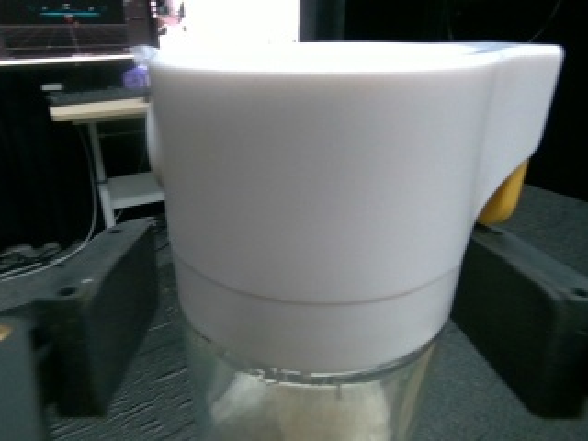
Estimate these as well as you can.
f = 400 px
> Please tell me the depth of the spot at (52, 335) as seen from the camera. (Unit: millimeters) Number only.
62
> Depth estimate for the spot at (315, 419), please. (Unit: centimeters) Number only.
6
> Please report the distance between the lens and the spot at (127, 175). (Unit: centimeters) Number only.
172
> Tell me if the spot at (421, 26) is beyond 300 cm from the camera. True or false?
False.
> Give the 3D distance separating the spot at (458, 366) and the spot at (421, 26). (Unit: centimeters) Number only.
146
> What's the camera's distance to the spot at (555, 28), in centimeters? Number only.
111
